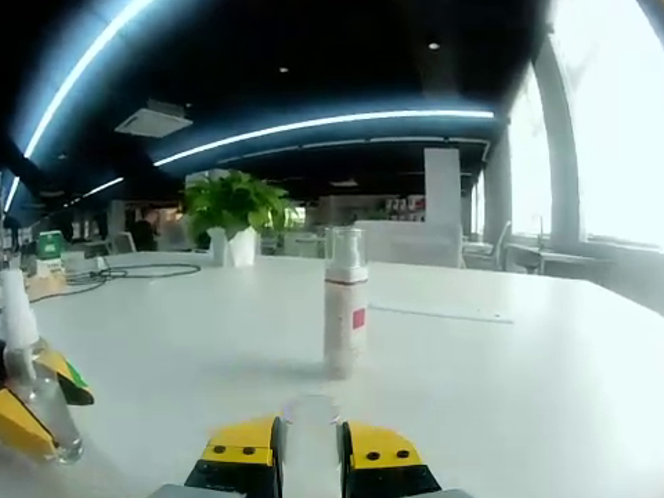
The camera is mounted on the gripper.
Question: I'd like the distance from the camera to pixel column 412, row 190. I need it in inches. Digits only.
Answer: 209.3

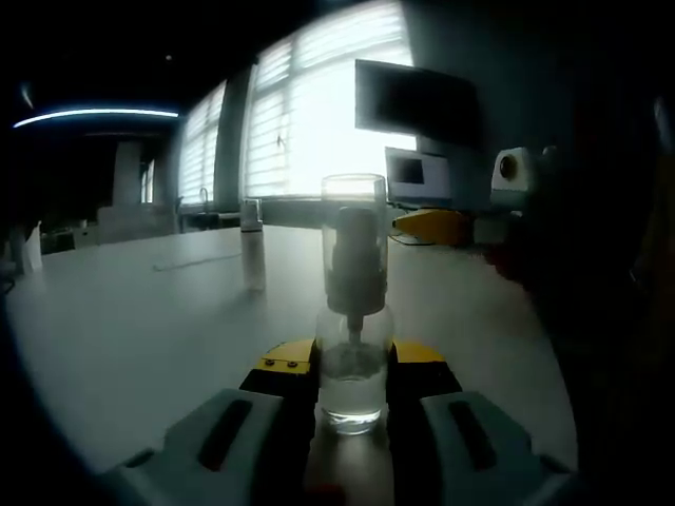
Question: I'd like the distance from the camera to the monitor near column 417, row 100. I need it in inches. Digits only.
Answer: 31.0

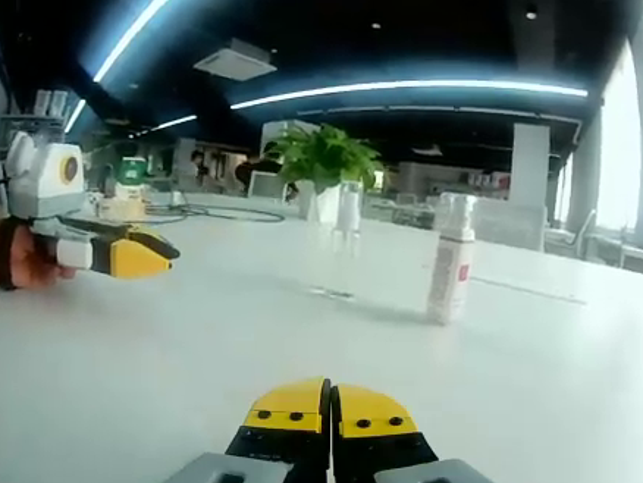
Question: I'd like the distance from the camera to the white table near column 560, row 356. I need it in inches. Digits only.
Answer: 7.7

